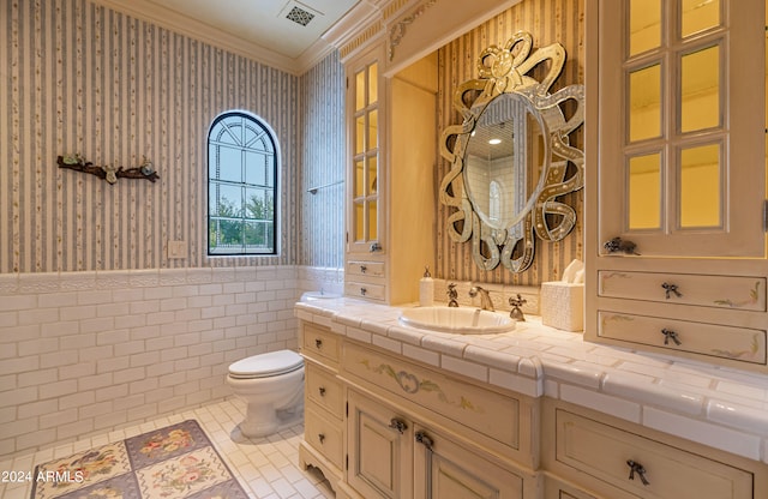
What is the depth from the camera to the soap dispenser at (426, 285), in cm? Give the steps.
Edges: (426, 265), (426, 306)
Real size parallel to the image plane ≈ 21.6 cm
Apparent size = 306 - 265 = 41 px
Focal length ≈ 340 px
Depth = focal length · real size / apparent size = 340 · 21.6 / 41 = 179.1 cm
